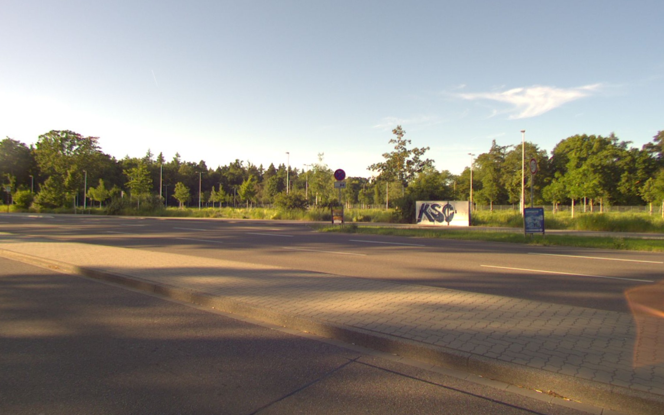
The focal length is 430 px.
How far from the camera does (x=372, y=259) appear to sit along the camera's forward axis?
10.8m

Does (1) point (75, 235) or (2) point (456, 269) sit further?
(1) point (75, 235)

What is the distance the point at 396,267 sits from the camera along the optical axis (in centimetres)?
944

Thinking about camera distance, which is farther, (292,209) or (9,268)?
(292,209)

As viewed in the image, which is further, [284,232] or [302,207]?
[302,207]

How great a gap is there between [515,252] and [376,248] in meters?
3.87

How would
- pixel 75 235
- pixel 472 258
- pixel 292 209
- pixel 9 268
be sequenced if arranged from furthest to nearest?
pixel 292 209
pixel 75 235
pixel 472 258
pixel 9 268

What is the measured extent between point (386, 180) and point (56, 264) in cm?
2284

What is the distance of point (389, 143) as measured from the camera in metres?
29.6

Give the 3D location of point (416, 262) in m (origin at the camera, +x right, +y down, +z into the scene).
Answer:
(1.95, 1.24, 10.29)

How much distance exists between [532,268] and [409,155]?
20.9 meters

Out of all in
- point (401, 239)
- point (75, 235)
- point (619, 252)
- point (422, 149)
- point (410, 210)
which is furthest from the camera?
point (422, 149)

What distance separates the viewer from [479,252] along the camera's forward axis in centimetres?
1241

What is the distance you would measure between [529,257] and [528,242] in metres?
4.69

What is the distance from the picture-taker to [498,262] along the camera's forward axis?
10286mm

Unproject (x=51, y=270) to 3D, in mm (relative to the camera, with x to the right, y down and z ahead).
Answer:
(-6058, 1316, 8953)

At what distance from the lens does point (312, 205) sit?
3370cm

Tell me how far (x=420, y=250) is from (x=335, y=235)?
716 cm

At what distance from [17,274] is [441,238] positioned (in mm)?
14267

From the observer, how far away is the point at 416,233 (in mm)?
19106

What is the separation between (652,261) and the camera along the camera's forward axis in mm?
10810

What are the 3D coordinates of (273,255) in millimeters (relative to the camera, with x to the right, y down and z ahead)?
(-1600, 1269, 11766)

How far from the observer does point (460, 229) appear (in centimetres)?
2301
